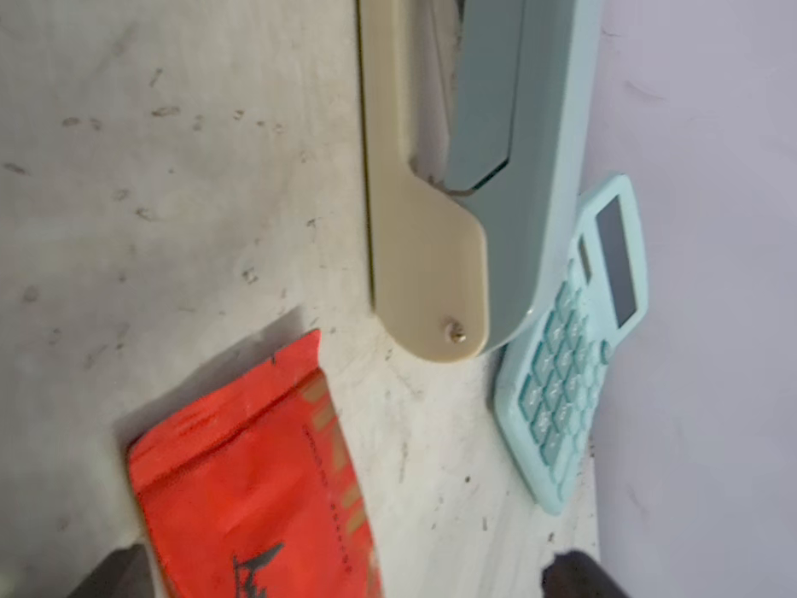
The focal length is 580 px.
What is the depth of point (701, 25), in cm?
35.9
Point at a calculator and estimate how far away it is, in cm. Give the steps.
Position in the image: (549, 384)
Opposite edges: (518, 469), (632, 192)
Size in the image = √((632 - 518)² + (469 - 192)²) = 300 px
Actual size ≈ 15.6 cm
Depth = focal length × actual size / size in the image = 580 × 15.6 / 300 = 30.2 cm
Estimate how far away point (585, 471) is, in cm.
42.7
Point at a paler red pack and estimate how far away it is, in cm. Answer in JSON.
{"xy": [241, 472], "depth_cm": 11.4}
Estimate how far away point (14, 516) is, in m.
0.087
